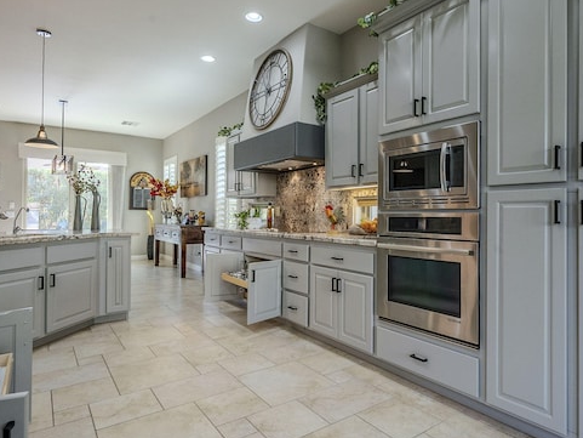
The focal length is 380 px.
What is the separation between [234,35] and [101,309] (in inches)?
119

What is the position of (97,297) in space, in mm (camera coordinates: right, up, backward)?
(-1822, -744, -3689)

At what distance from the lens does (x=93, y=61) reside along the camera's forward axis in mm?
4662

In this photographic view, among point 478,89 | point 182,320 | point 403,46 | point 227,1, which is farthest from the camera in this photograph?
point 182,320

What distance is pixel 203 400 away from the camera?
2222 millimetres

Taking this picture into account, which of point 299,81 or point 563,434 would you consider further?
point 299,81

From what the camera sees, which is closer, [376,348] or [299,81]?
[376,348]

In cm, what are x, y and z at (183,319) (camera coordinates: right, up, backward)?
(-109, -102, -392)

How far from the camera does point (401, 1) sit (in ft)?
7.86

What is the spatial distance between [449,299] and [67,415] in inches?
85.5

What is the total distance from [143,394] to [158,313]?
1939 millimetres

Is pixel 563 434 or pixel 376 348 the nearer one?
pixel 563 434

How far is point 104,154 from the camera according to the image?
8.48 m

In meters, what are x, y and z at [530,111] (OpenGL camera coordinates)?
(1.14, 0.52, -1.73)

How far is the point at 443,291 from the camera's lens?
213 cm

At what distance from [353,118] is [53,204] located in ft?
24.3

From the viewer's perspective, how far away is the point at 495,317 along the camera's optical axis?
1870mm

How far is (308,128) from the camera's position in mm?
3532

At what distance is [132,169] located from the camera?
888 cm

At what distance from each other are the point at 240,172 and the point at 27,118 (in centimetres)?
512

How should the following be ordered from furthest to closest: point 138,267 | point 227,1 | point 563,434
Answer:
1. point 138,267
2. point 227,1
3. point 563,434

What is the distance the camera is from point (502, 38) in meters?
1.85

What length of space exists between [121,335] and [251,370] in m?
1.47
